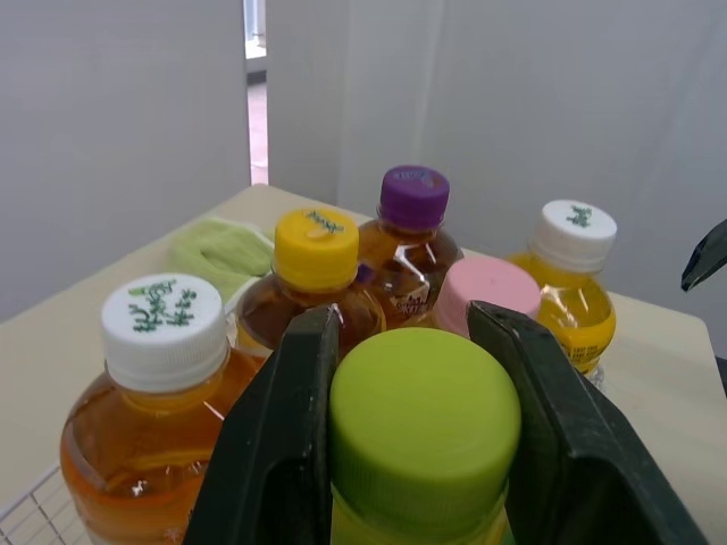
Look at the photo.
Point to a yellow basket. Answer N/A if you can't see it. N/A
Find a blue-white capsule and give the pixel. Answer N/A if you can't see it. N/A
